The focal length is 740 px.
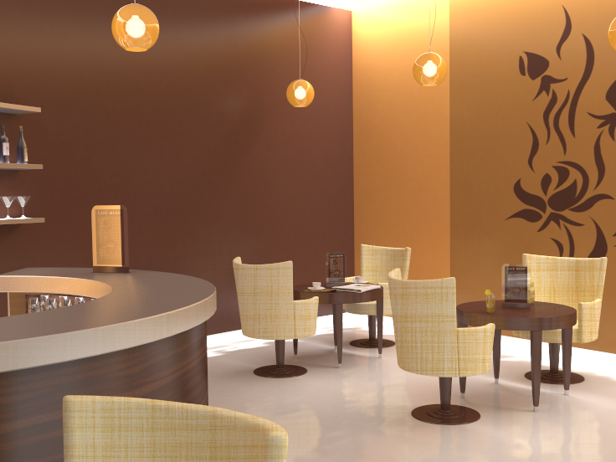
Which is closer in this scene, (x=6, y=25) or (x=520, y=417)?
(x=520, y=417)

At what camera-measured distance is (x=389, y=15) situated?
28.3 feet

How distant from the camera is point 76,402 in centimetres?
202

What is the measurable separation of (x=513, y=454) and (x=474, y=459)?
0.26 m

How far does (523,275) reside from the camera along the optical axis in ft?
18.5

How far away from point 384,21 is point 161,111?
118 inches

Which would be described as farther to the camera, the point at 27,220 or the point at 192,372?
the point at 27,220

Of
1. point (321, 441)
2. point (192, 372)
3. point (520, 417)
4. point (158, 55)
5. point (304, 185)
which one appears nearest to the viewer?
point (192, 372)

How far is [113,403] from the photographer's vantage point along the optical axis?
205 cm

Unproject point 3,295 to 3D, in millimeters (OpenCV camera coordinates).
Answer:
(-2401, 505, 5824)

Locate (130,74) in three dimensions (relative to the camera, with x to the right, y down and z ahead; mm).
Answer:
(-1673, -1468, 6973)

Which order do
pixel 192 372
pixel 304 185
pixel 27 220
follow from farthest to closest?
1. pixel 304 185
2. pixel 27 220
3. pixel 192 372

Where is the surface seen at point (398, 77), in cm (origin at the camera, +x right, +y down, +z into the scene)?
(104, -176, 855)

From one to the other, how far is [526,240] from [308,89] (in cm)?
270

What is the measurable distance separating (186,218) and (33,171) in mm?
1817

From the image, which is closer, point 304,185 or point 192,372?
point 192,372

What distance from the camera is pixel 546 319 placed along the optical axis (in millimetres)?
5227

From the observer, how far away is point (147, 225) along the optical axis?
23.5 feet

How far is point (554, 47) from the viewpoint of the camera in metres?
7.01

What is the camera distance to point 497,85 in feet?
24.7

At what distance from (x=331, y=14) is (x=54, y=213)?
4.32m

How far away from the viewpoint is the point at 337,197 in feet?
29.7

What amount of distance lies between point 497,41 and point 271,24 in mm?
2479
